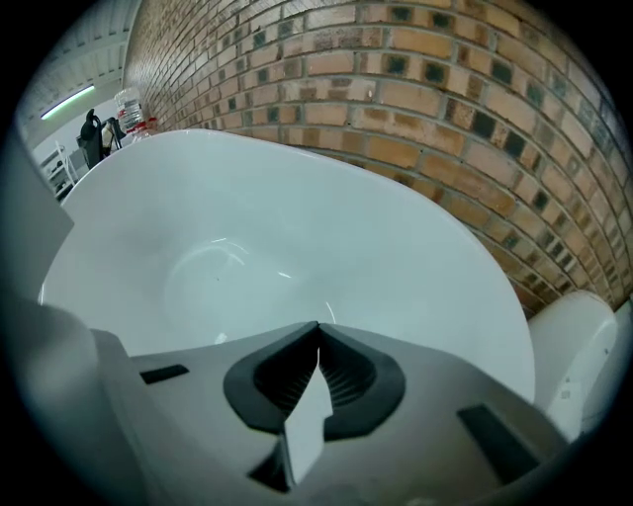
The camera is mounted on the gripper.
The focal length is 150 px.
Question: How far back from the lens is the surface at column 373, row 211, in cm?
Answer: Approximately 29.8 centimeters.

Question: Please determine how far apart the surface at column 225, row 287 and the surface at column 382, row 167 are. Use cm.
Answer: I get 63.9 centimeters.

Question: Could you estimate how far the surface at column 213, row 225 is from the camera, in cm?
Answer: The surface at column 213, row 225 sits about 60.1 centimeters away.

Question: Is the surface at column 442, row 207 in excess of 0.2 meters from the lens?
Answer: yes

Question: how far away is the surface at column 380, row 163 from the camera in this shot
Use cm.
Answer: The surface at column 380, row 163 sits about 28.7 centimeters away.

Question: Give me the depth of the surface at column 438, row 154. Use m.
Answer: Estimated at 0.211 meters.

